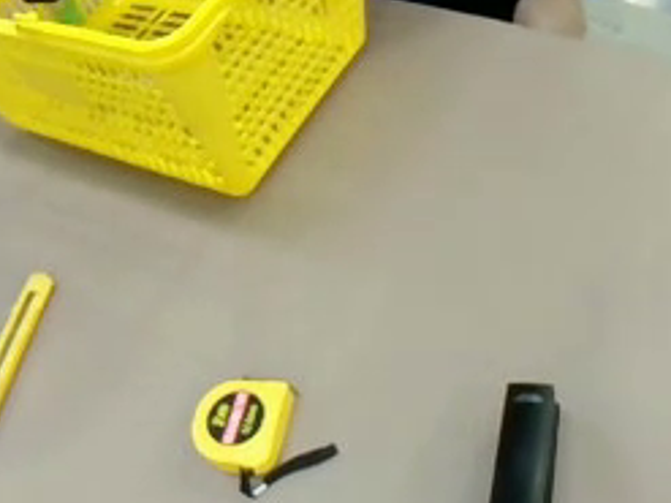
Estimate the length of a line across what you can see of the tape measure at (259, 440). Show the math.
Physical size ≈ 7.1 cm
Edges: (221, 385), (284, 474)
Size in the image = √((284 - 221)² + (474 - 385)²) = 109 px
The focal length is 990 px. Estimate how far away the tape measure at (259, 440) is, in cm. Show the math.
Depth = focal length × physical size / size in the image = 990 × 7.1 / 109 = 64.5 cm
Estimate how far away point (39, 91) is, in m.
0.72
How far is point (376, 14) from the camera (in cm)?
82.1
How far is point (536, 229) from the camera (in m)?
0.67
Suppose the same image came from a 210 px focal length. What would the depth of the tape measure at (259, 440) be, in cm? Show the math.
Depth = focal length × physical size / size in the image = 210 × 7.1 / 109 = 13.7 cm
